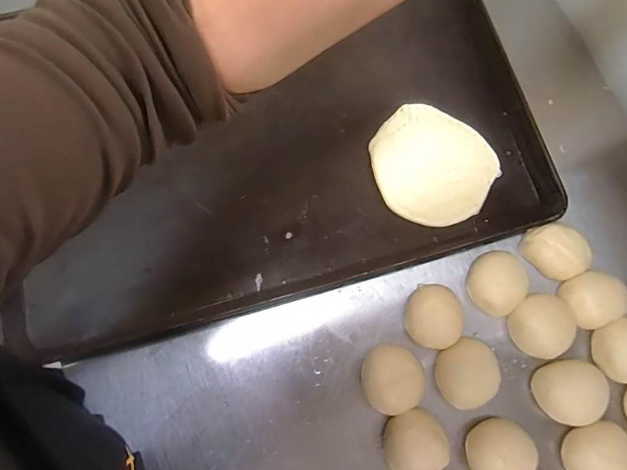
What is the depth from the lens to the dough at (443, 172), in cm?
50.9
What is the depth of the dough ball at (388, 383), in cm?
43.8
